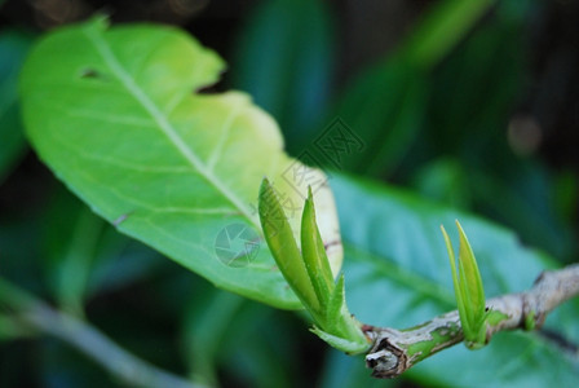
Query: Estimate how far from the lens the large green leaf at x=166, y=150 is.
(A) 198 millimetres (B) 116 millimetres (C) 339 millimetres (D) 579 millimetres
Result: A
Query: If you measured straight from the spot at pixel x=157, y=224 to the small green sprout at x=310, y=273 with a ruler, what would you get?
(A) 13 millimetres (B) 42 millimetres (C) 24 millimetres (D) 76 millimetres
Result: B
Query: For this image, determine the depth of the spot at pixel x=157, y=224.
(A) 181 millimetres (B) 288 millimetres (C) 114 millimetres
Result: A
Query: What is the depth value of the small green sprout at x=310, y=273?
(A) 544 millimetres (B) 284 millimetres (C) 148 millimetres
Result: C
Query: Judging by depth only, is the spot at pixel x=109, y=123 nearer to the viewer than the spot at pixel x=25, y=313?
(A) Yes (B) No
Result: A
